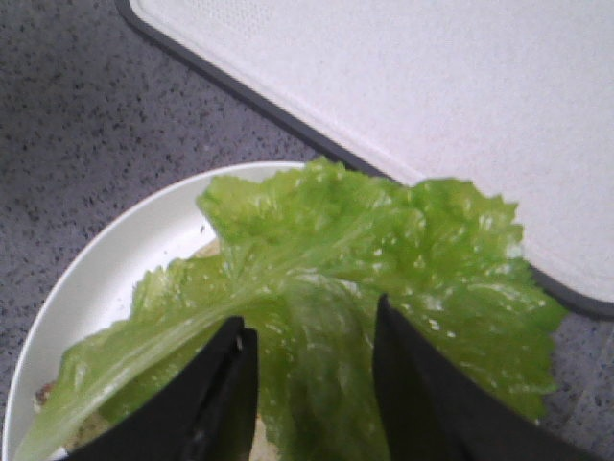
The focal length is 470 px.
In terms of distance to the camera, between pixel (x=86, y=188) and pixel (x=411, y=318) the larger belongs to pixel (x=86, y=188).
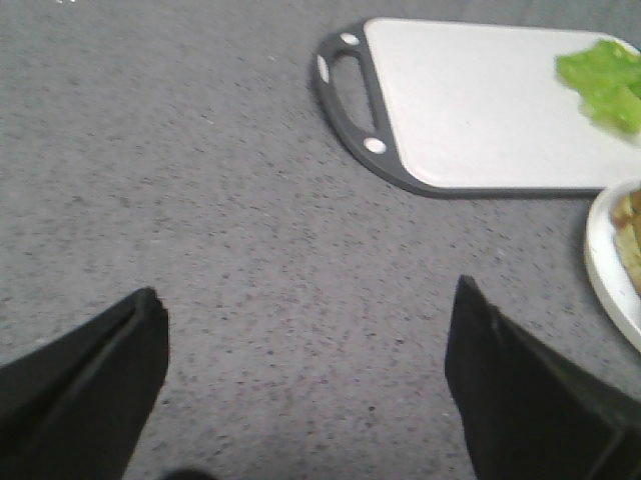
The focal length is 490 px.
In terms of distance to the camera, between pixel (x=12, y=252) and pixel (x=277, y=87) the larger belongs to pixel (x=277, y=87).
